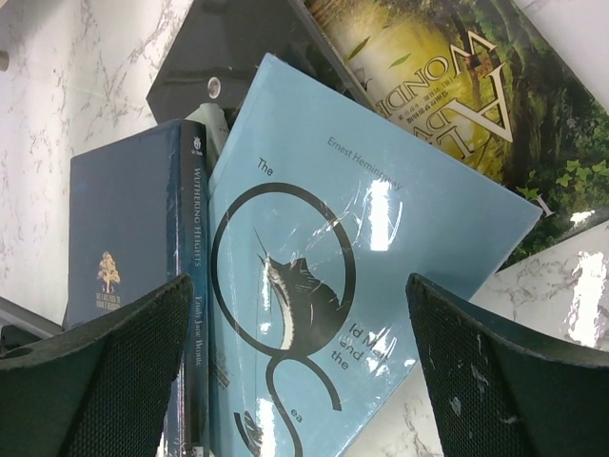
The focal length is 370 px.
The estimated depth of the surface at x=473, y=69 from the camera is 7.3 inches.
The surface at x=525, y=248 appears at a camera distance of 6.9 inches.
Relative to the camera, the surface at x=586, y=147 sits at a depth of 6.4 inches.
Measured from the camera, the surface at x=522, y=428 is 2.8 inches away.
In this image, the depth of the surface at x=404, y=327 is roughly 6.3 inches.
